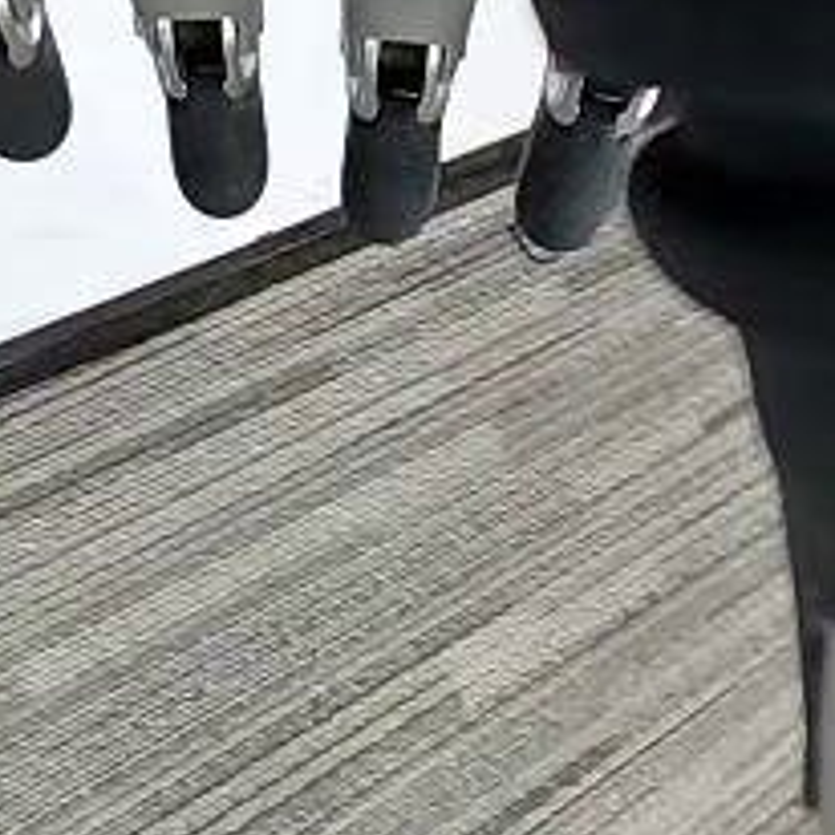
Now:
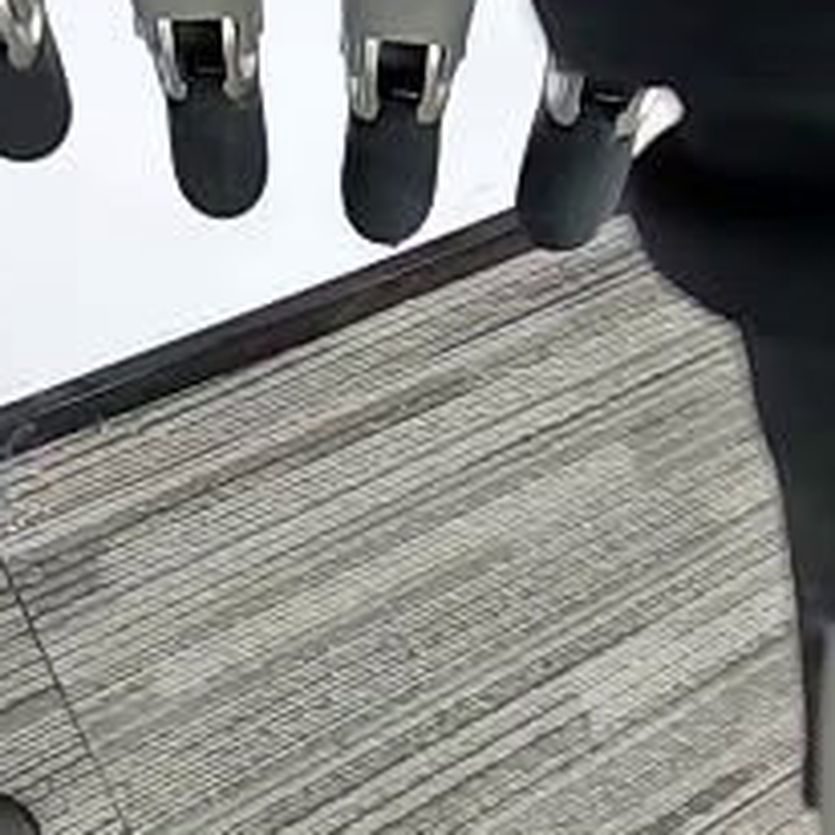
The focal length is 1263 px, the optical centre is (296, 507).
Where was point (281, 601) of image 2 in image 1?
[151, 593]
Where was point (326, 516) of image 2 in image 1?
[195, 506]
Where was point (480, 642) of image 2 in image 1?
[352, 627]
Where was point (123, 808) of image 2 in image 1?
out of view
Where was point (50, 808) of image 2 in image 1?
out of view
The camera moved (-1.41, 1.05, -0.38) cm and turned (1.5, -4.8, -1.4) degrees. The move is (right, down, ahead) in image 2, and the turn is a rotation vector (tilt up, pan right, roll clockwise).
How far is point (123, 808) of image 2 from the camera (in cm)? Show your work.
Same point in image 1: out of view, so can't triangulate
Depth by eye: about 59.6 cm
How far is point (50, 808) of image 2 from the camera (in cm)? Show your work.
Same point in image 1: out of view, so can't triangulate
Depth by eye: about 58.8 cm
